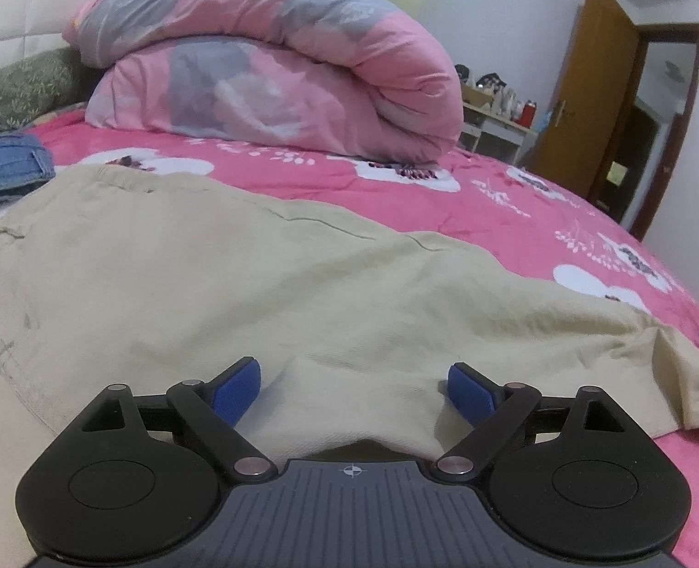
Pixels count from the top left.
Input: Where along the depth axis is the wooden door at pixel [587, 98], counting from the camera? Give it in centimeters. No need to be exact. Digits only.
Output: 161
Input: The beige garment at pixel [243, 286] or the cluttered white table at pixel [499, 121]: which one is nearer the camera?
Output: beige garment
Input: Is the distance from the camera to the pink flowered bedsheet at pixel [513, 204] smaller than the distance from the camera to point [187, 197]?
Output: No
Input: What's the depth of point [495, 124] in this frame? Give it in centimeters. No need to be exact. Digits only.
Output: 175
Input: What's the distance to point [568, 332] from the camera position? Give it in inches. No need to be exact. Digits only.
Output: 9
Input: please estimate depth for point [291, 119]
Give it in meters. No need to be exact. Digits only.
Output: 0.46
